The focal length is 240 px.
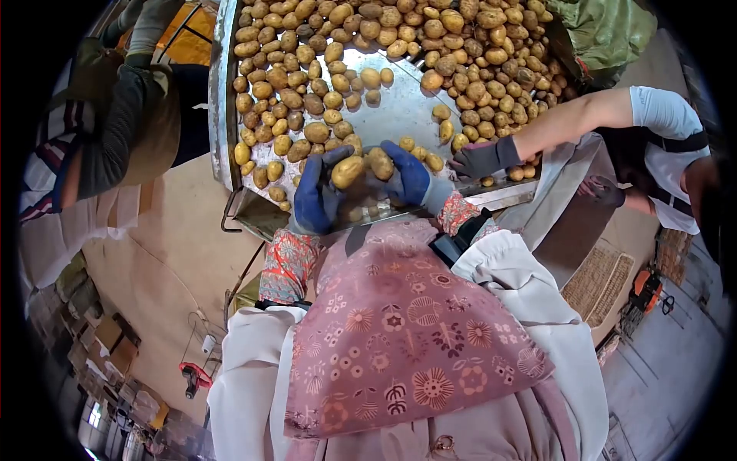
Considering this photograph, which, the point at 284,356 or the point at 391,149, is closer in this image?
the point at 284,356

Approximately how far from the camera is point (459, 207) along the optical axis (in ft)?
1.221

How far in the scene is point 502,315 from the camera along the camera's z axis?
0.212 metres

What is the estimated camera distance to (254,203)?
2.332 ft

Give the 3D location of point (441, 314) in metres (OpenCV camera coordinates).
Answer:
(0.056, 0.064, 0.202)

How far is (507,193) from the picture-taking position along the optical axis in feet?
1.692

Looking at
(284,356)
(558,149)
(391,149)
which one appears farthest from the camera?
(558,149)

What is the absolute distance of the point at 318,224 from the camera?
1.213ft

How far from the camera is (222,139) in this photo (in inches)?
15.00

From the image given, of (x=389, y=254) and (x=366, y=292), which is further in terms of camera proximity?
(x=389, y=254)

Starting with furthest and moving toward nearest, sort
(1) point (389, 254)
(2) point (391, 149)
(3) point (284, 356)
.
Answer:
1. (2) point (391, 149)
2. (1) point (389, 254)
3. (3) point (284, 356)

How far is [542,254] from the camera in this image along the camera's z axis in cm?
66.5

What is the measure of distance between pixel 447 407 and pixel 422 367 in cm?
3.7

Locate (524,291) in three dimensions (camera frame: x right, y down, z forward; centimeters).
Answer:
(18.9, 6.1, 26.0)

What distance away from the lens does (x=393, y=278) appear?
246 millimetres

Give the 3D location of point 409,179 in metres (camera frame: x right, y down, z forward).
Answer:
(0.051, -0.109, 0.385)

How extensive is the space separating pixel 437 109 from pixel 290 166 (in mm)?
353

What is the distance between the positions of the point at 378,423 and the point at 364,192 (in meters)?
0.463

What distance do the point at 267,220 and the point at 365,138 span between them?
0.435m

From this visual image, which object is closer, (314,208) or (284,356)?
(284,356)

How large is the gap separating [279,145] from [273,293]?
0.303m

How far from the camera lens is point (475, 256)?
0.345 m

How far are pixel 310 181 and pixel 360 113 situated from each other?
0.244 metres
